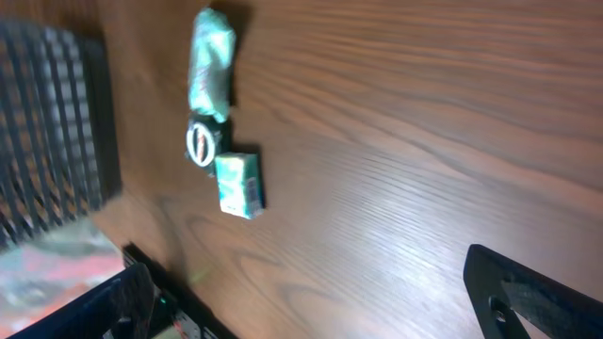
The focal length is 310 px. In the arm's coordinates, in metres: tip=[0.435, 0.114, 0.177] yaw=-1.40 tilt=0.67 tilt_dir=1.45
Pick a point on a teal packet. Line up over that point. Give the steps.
Teal packet: at (237, 165)
Spot straight below the gripper: (443, 166)
Error right in the picture ≈ -0.212 m
Error up in the picture ≈ -0.026 m
Picture right, in the arm's axes = (cos(yaw), sin(yaw)) = (cos(-1.40), sin(-1.40)) = (0.170, -0.985)
Picture up, in the arm's axes = (-sin(yaw), cos(yaw)) = (0.985, 0.170)
Move = error right × picture right + error up × picture up = -0.212 × (0.170, -0.985) + (-0.026) × (0.985, 0.170) = (-0.062, 0.204) m
Target = tip + move = (0.435, 0.114) + (-0.062, 0.204) = (0.373, 0.318) m
Distance to move = √((-0.062)² + 0.204²) = 0.213 m
Lined up already (within 0.02 m)? 0.213 ≥ 0.02, so no
